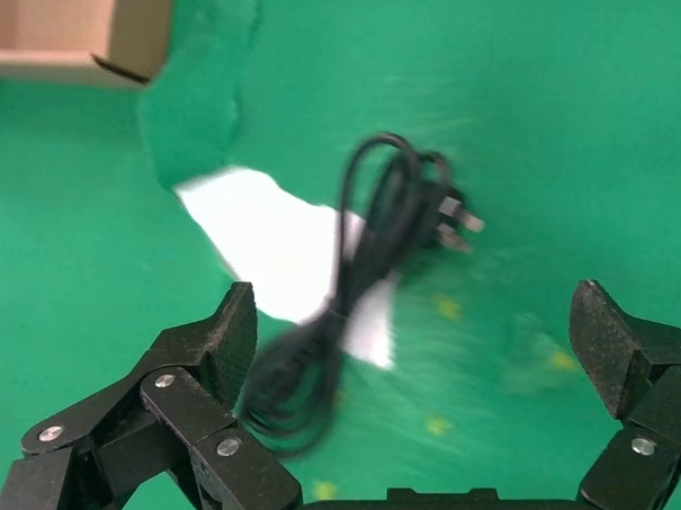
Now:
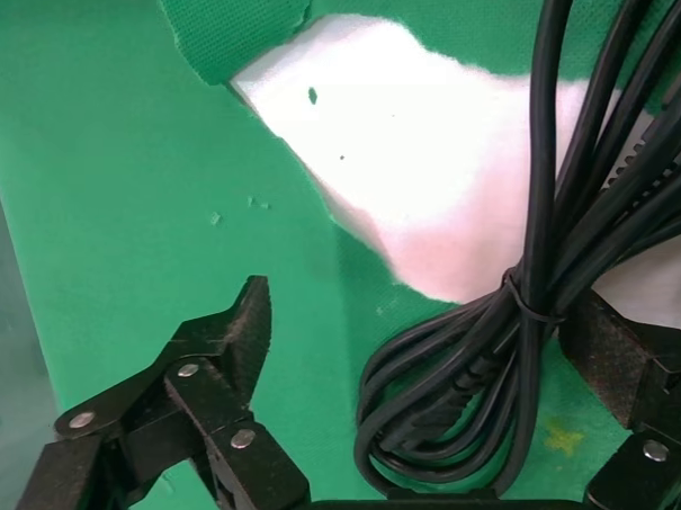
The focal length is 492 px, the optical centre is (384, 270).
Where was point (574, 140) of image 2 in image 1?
[338, 260]
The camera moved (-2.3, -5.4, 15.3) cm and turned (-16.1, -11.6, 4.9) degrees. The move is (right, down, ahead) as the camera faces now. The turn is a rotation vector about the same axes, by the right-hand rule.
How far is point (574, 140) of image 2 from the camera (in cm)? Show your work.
Same point in image 1: (338, 260)
Lens distortion: small
Without the rotation = (338, 260) rotated by (16.1, 11.6, -4.9) degrees = (432, 117)
Shift in x = 432 − 574 = -142 px
Pixels from centre = 432 − 384 = 48 px
Depth = (focal length × move right − pixels from centre × move ahead) / shift = (492 × (-2.3) − 48 × 15.3) / (-142) = (-1131.6 − 734.4) / (-142) = -1866 / (-142) = 13.1 cm
